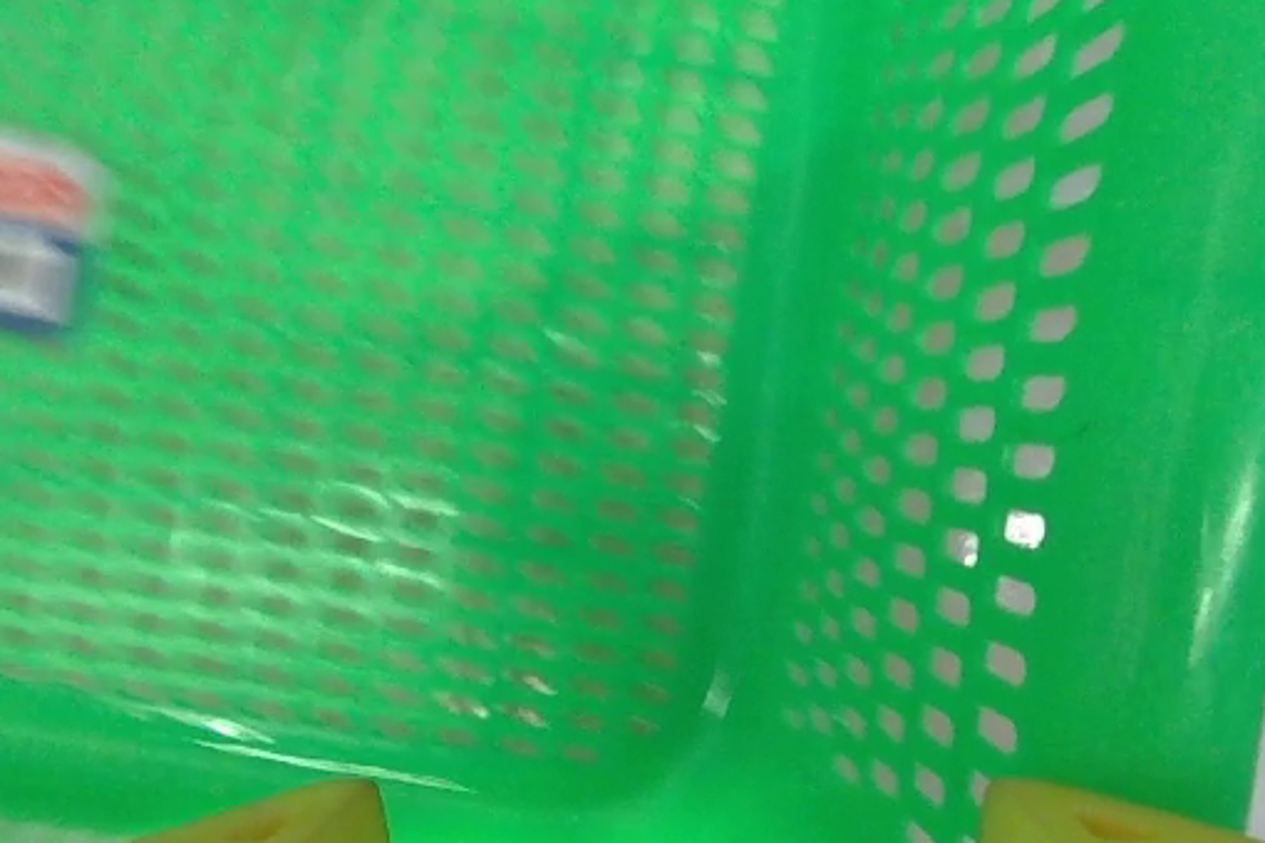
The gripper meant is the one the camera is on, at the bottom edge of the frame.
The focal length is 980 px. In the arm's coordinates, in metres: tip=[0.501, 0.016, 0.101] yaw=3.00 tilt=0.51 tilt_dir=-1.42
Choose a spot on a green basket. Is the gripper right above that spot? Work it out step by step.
Green basket: pixel (673, 397)
Going straight down, the gripper lands at: (749, 678)
Offset right in the picture ≈ -0.015 m
Offset up in the picture ≈ 0.049 m
Picture right, in the arm's axes = (cos(yaw), sin(yaw)) = (cos(3.00), sin(3.00)) = (-0.990, 0.141)
Picture up, in the arm's axes = (-sin(yaw), cos(yaw)) = (-0.141, -0.990)
Move = offset right · picture right + offset up · picture up = -0.015 · (-0.990, 0.141) + 0.049 · (-0.141, -0.990) = (0.008, -0.051) m
New position = tip + move = (0.501, 0.016) + (0.008, -0.051) = (0.509, -0.035) m
Distance to move = √(0.008² + (-0.051)²) = 0.052 m
Lined up (within 0.02 m)? 0.052 ≥ 0.02, so no
